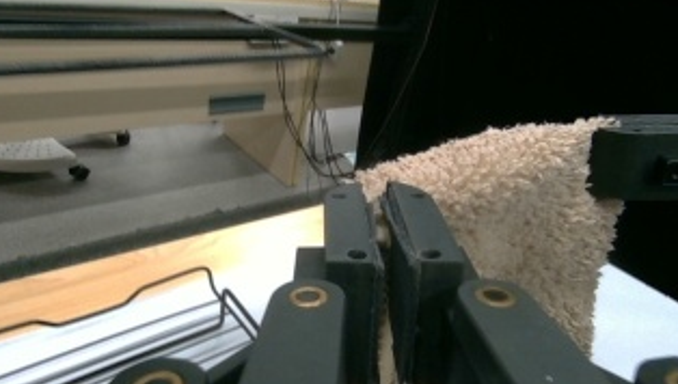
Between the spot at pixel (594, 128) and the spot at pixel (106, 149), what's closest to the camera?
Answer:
The spot at pixel (594, 128)
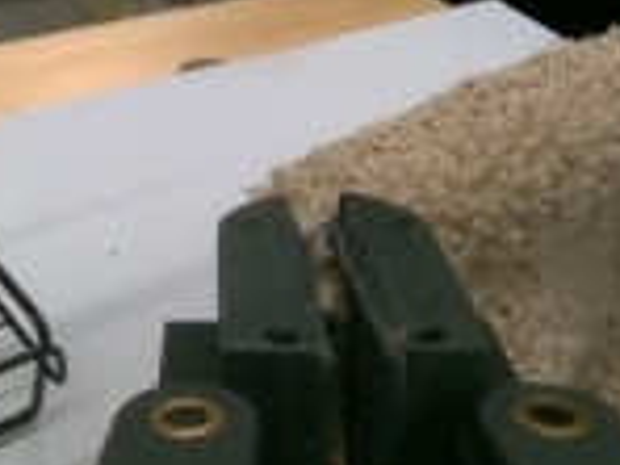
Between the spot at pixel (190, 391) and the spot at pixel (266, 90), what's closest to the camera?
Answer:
The spot at pixel (190, 391)
